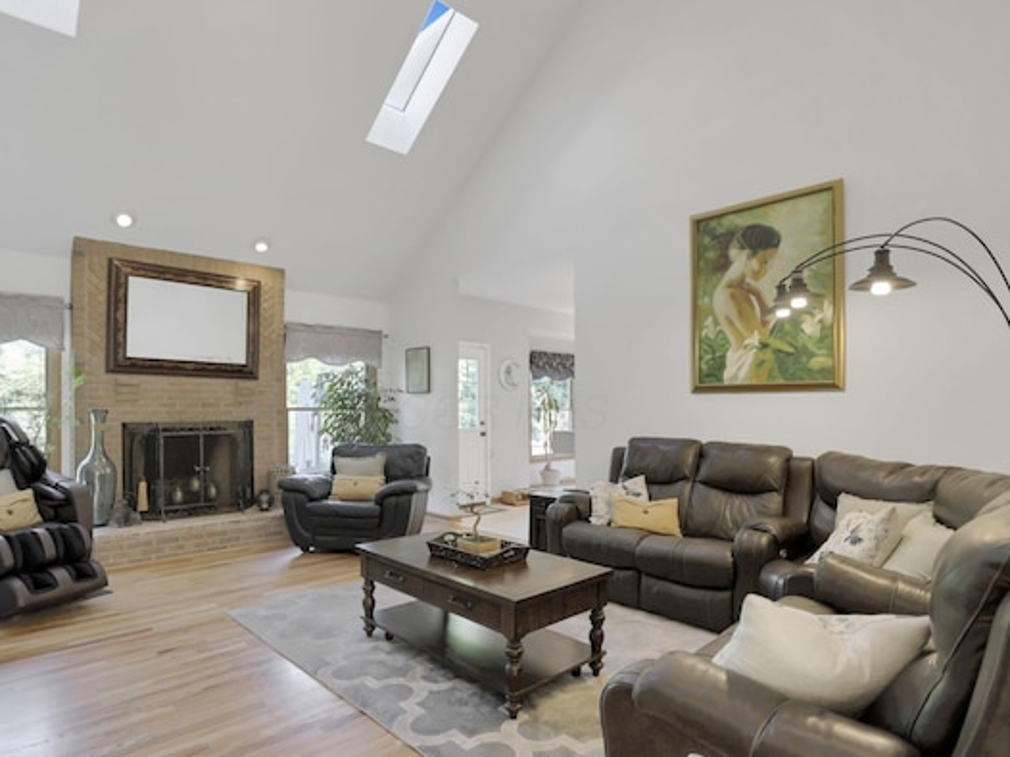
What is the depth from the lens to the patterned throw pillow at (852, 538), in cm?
277.0
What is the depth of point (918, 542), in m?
2.549
